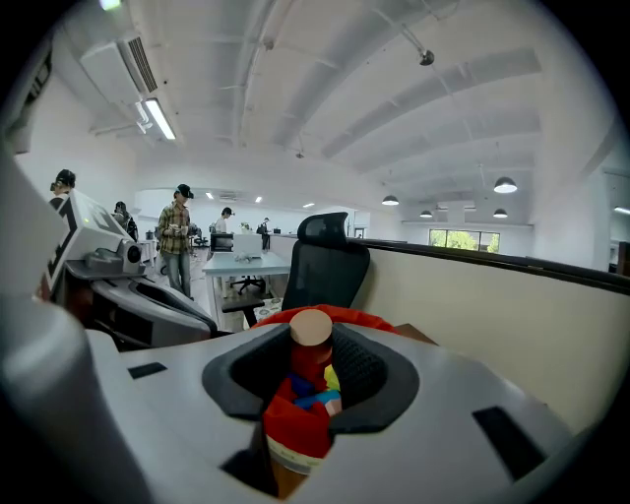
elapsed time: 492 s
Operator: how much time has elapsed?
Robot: 492 seconds
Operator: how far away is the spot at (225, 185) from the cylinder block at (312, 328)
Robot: about 4.49 meters
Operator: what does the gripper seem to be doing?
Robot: picking up or placing a round-topped block
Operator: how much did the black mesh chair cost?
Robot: can't tell from a photo
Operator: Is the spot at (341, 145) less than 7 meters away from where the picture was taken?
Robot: yes
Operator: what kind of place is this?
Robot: a big, bright indoor office or lab space
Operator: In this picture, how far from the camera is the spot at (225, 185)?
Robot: about 3.51 meters
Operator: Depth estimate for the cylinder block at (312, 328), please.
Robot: about 0.10 meters
